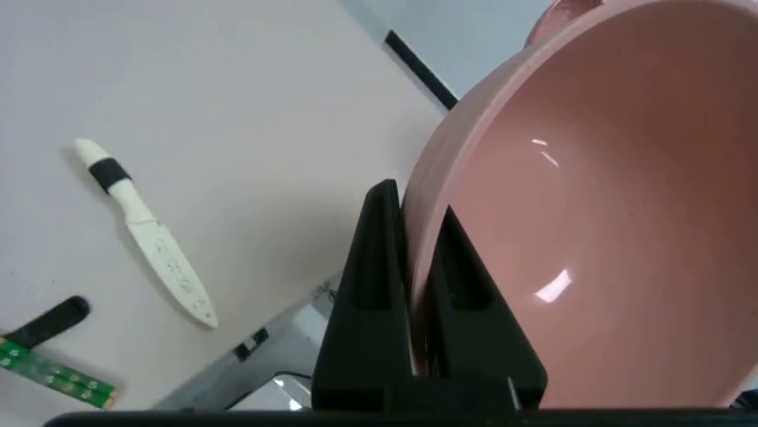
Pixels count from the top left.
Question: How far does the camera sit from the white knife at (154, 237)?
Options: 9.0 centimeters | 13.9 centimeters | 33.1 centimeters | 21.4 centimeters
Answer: 33.1 centimeters

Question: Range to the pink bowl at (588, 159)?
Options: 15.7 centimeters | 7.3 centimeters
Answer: 15.7 centimeters

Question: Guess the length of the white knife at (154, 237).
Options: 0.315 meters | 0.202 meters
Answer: 0.202 meters

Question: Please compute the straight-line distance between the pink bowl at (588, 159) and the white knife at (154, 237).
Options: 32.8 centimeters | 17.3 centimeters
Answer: 32.8 centimeters

